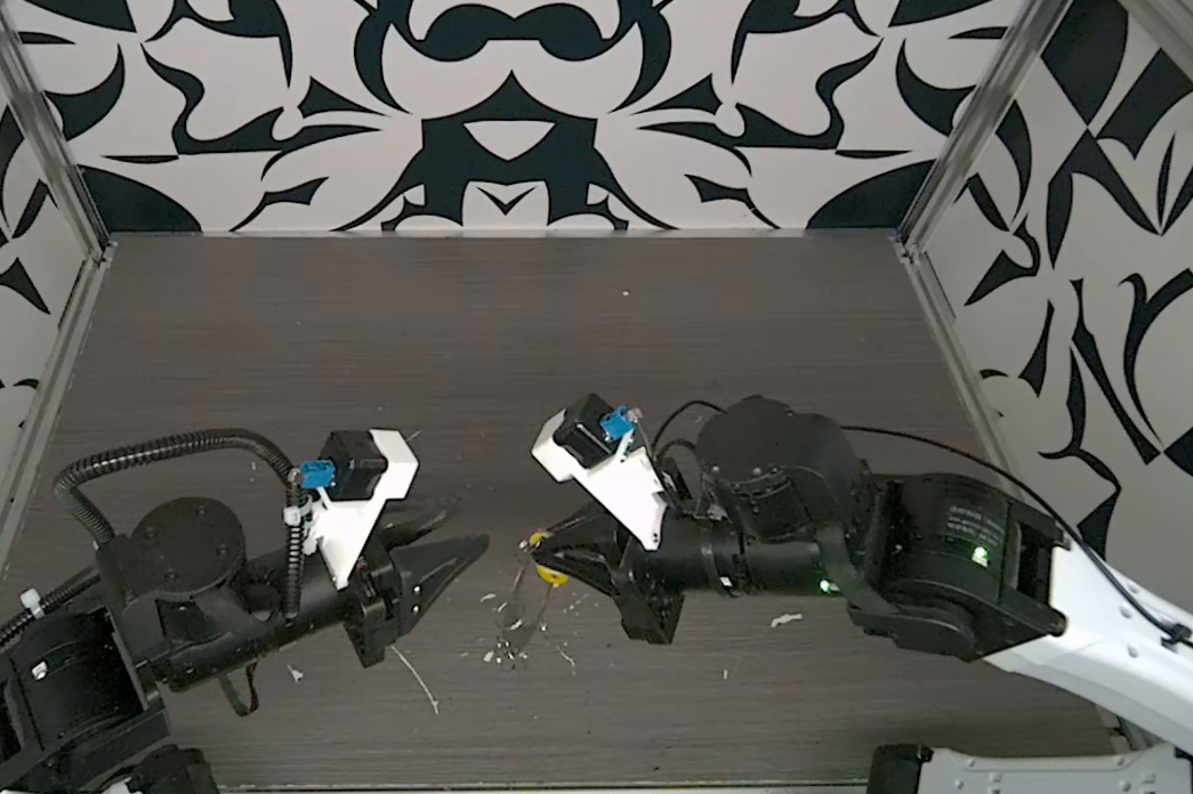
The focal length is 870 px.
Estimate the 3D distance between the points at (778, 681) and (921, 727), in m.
0.140
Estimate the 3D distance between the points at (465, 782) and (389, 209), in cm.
74.4
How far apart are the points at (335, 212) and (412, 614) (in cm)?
80.0
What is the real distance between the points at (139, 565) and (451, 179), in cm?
85.8
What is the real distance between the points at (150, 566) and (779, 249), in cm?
106.0
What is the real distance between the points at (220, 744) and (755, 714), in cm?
51.0
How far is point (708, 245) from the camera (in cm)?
123.5
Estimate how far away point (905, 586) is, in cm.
42.5
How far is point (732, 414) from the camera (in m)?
0.454
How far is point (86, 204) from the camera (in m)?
1.211
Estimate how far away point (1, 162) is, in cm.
104.8
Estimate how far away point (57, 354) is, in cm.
116.7
